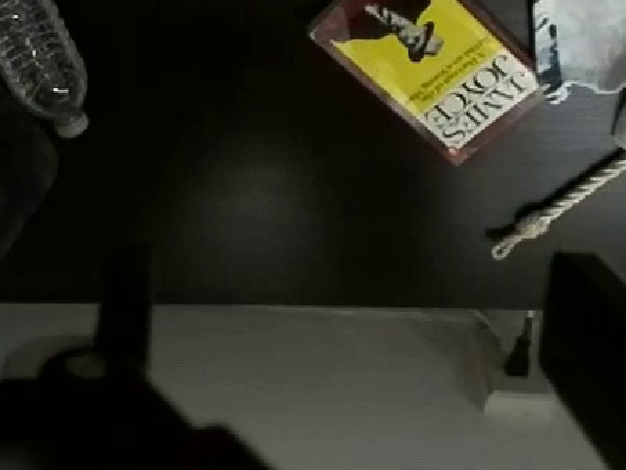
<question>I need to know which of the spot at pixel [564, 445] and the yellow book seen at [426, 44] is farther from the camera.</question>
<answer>spot at pixel [564, 445]</answer>
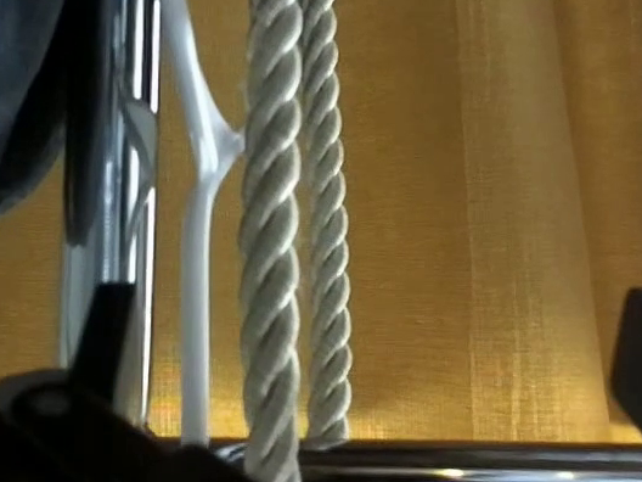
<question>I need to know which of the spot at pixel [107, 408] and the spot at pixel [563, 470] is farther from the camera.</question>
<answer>spot at pixel [563, 470]</answer>
